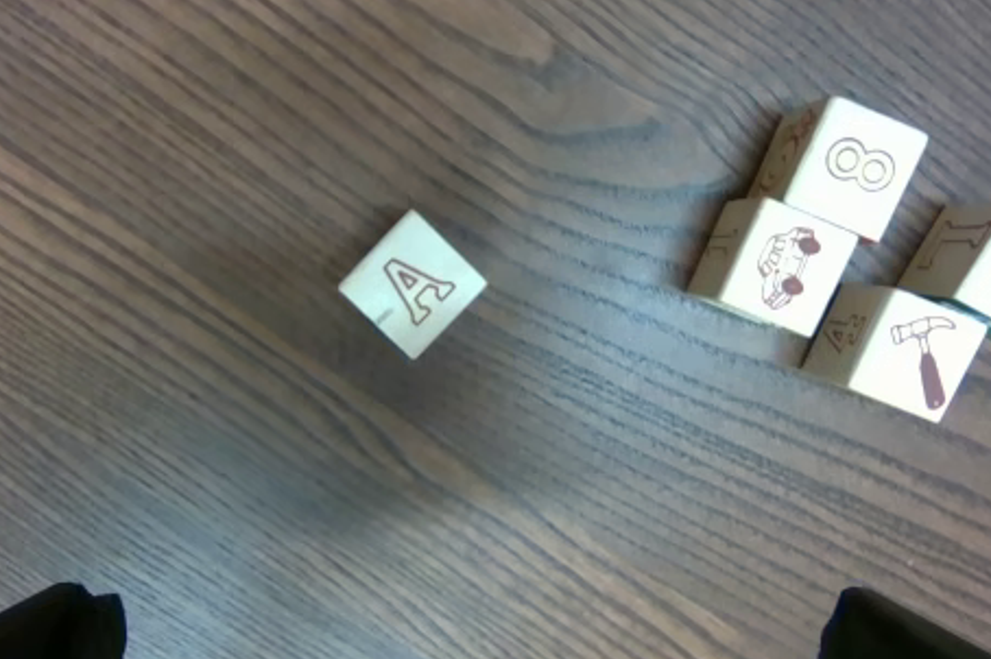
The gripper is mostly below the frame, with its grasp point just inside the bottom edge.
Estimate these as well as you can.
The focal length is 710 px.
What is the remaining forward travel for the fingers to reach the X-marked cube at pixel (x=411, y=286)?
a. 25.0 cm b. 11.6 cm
b.
